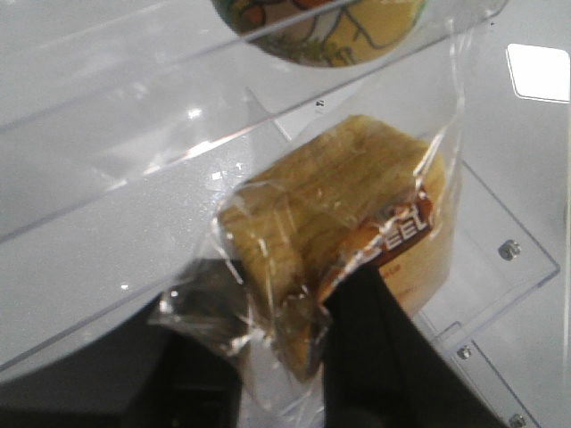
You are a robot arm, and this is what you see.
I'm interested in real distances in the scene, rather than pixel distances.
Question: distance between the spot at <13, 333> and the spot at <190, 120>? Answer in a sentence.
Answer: The vector from the spot at <13, 333> to the spot at <190, 120> has a length of 0.185 meters.

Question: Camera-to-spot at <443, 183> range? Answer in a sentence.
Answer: The estimated depth of the spot at <443, 183> from the camera is 0.131 meters.

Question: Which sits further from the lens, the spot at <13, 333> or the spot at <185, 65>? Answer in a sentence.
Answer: Comparing the spot at <185, 65> with the spot at <13, 333>, the object at greater depth is the spot at <185, 65>.

